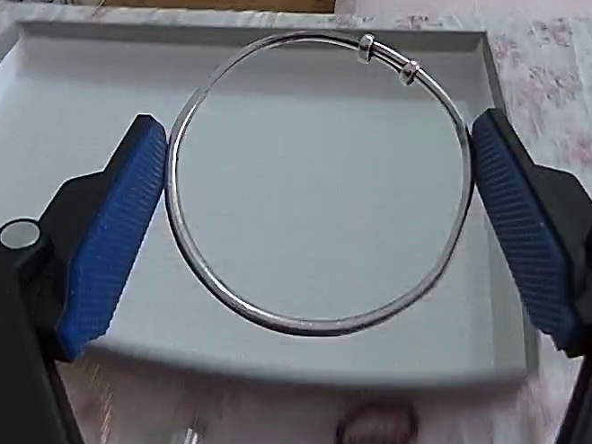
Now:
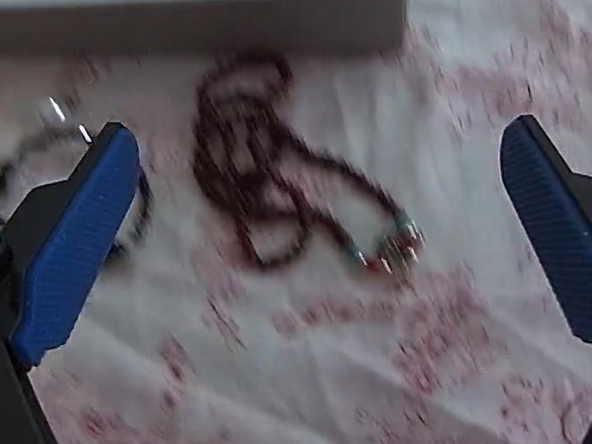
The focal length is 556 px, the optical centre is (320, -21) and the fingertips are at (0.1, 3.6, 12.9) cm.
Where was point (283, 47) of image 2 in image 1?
[411, 395]
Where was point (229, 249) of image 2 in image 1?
out of view
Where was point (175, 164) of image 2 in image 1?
out of view
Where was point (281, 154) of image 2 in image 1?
out of view
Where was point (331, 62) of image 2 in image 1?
[454, 407]
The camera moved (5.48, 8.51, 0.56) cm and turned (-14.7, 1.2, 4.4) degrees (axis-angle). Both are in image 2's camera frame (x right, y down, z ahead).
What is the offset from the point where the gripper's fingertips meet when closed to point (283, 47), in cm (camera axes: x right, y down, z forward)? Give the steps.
Match in image 1: (411, 395)
Lens distortion: too large to triangulate
Estimated depth ≈ 19.1 cm
Right of the camera = (x − centre x) × depth ÷ focal length = (283 − 320) × 19.1 ÷ 556 = -1.3 cm
Down from the camera = (y − centre y) × depth ÷ focal length = (47 − (-21)) × 19.1 ÷ 556 = 2.3 cm
From the fingertips = (right, down, depth) − fingertips = (-1.3, 2.3, 19.1) − (0.1, 3.6, 12.9) = (-1.4, -1.3, 6.2) cm
Would closing now pinch that exact spot? no
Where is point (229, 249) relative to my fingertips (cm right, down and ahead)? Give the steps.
Match in image 1: out of view, so can't triangulate
Estimated depth ≈ 14.9 cm
Right of the camera ≈ -2.7 cm
Down from the camera ≈ 8.0 cm
From the fingertips = (right, down, depth) − fingertips = (-2.7, 8.0, 14.9) − (0.1, 3.6, 12.9) = (-2.8, 4.4, 2.0) cm
Would closing now pinch that exact spot? no
